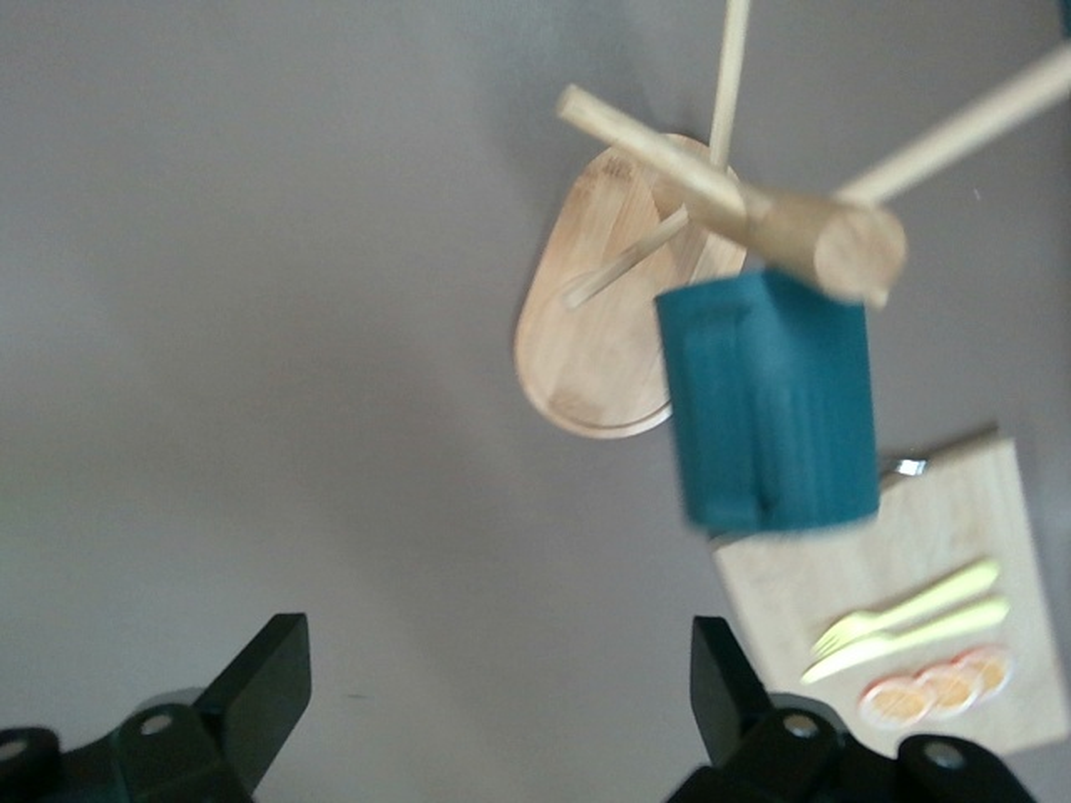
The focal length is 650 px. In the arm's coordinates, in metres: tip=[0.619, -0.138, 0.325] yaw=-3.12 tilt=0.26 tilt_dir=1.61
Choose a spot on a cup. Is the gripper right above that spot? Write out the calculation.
Cup: at (767, 360)
Spot straight below the gripper: (523, 339)
Offset right in the image ≈ 0.089 m
Offset up in the image ≈ 0.053 m (as if seen from straight overhead; perspective puts the point's pixel below the landing spot)
Image right, in the arm's axes = (cos(yaw), sin(yaw)) = (cos(-3.12), sin(-3.12)) = (-1.000, -0.022)
Image up, in the arm's axes = (-sin(yaw), cos(yaw)) = (0.022, -1.000)
Move = offset right * image right + offset up * image up = 0.089 * (-1.000, -0.022) + 0.053 * (0.022, -1.000) = (-0.088, -0.055) m
Target = tip + move = (0.619, -0.138) + (-0.088, -0.055) = (0.531, -0.193) m
Length of the move = sqrt((-0.088)^2 + (-0.055)^2) = 0.104 m
Lined up (within 0.02 m)? 0.104 >= 0.02, so no
